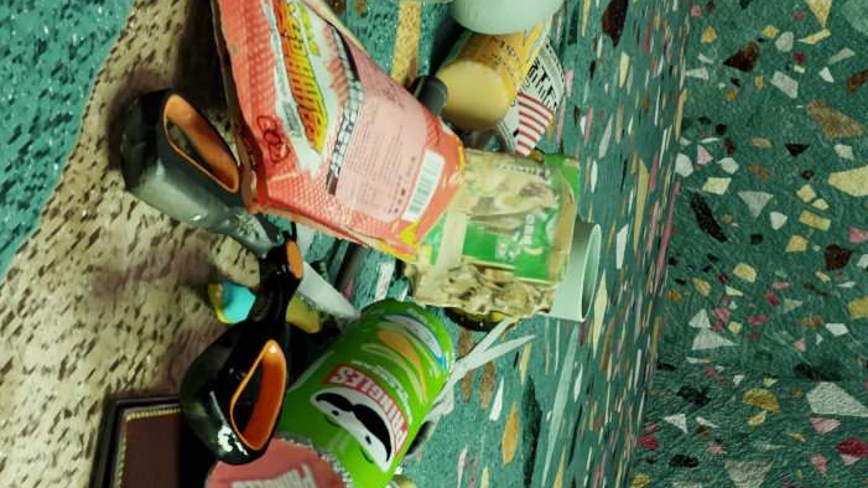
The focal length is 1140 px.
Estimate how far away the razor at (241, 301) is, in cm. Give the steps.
Edges: (208, 302), (324, 315)
Real size across the line of sight ≈ 5.7 cm
Size in the image = √((324 - 208)² + (315 - 302)²) = 117 px
Distance from the camera = focal length × real size / size in the image = 1140 × 5.7 / 117 = 55.5 cm
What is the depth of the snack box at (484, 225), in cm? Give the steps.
Edges: (407, 261), (567, 261)
Real size across the line of sight ≈ 11.6 cm
Size in the image = 567 - 407 = 160 px
Distance from the camera = focal length × real size / size in the image = 1140 × 11.6 / 160 = 82.7 cm
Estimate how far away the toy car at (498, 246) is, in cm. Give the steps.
Edges: (515, 156), (484, 321)
Real size across the line of sight ≈ 13.3 cm
Size in the image = √((515 - 484)² + (321 - 156)²) = 168 px
Distance from the camera = focal length × real size / size in the image = 1140 × 13.3 / 168 = 90.2 cm
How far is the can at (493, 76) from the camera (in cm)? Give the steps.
Edges: (545, 21), (486, 130)
Real size across the line of sight ≈ 9.3 cm
Size in the image = √((545 - 486)² + (130 - 21)²) = 124 px
Distance from the camera = focal length × real size / size in the image = 1140 × 9.3 / 124 = 85.5 cm
